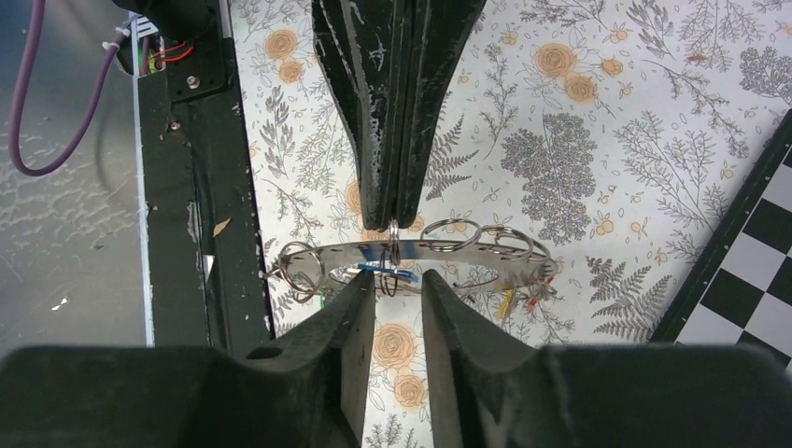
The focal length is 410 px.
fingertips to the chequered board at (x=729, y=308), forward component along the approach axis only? 7.3cm
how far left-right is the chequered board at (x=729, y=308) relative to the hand 26.3cm right
